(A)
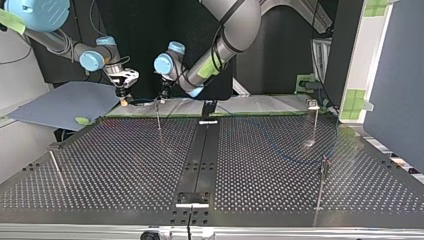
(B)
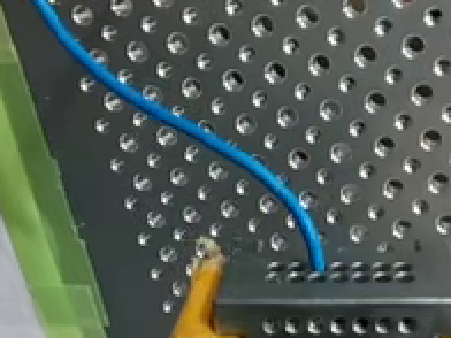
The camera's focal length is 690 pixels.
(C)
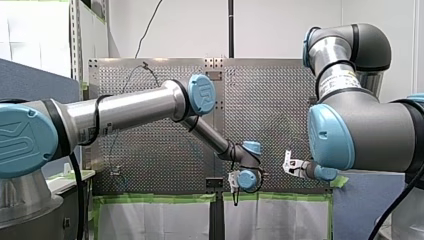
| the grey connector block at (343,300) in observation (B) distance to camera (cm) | 11 |
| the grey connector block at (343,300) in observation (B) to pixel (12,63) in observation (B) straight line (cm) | 27 |
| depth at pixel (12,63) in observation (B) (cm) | 34 |
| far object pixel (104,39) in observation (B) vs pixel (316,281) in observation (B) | pixel (104,39) in observation (B) |
